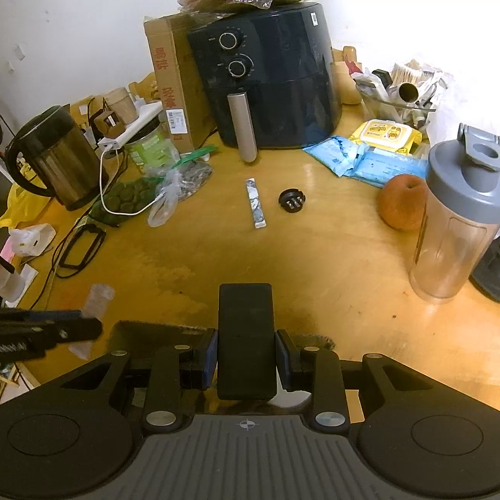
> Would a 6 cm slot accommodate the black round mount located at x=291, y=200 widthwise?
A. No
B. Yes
B
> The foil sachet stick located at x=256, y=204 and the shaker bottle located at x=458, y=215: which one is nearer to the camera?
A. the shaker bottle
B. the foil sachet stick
A
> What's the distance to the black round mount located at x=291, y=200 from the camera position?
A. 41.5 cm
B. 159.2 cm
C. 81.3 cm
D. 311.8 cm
A
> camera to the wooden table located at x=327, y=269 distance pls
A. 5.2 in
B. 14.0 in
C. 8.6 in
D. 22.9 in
B
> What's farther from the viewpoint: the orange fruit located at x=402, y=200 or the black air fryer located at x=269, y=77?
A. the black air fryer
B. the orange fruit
A
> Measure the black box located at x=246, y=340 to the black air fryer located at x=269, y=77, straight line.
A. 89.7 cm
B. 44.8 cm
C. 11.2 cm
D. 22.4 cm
B
